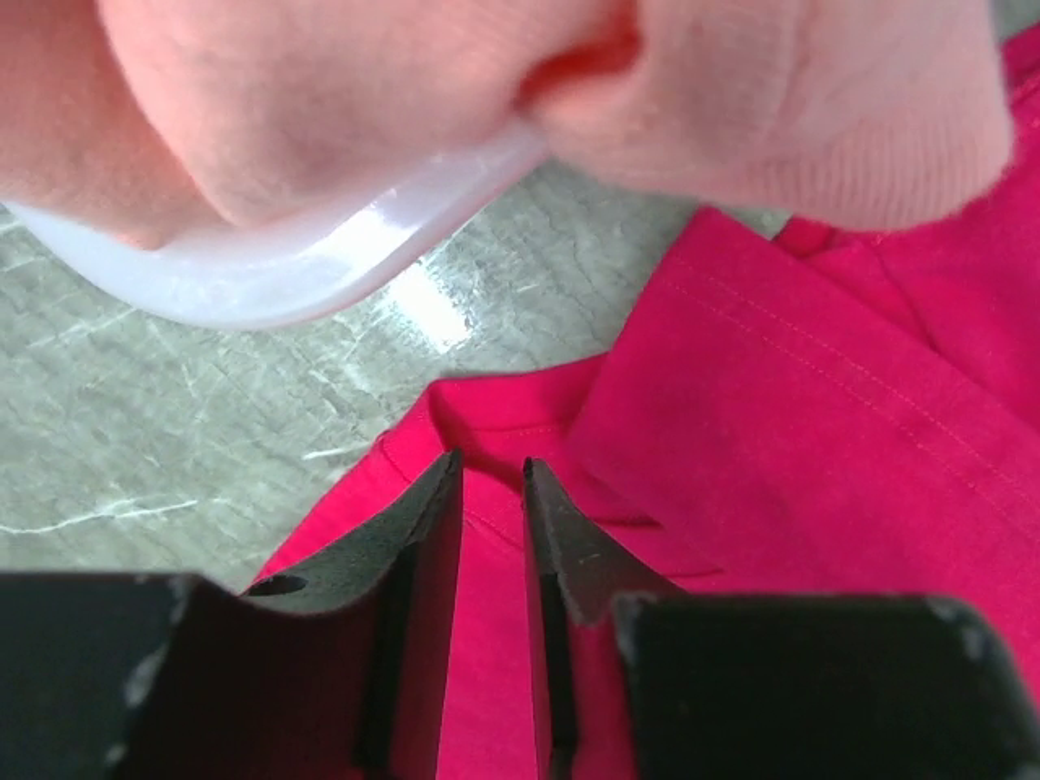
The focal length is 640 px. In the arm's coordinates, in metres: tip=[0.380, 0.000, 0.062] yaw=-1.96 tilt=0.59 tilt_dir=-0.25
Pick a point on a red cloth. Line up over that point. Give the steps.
Red cloth: pixel (814, 402)
Going straight down, the gripper lands at: (514, 406)
Offset right in the image ≈ 0.084 m
Offset up in the image ≈ 0.009 m
Image right, in the arm's axes = (cos(yaw), sin(yaw)) = (cos(-1.96), sin(-1.96)) = (-0.379, -0.925)
Image up, in the arm's axes = (-sin(yaw), cos(yaw)) = (0.925, -0.379)
Move = offset right × image right + offset up × image up = 0.084 × (-0.379, -0.925) + 0.009 × (0.925, -0.379) = (-0.024, -0.081) m
Goal = tip + move = (0.380, 0.000) + (-0.024, -0.081) = (0.356, -0.081) m
Length of the move = √((-0.024)² + (-0.081)²) = 0.084 m
Lined up already (within 0.02 m)? 0.084 ≥ 0.02, so no
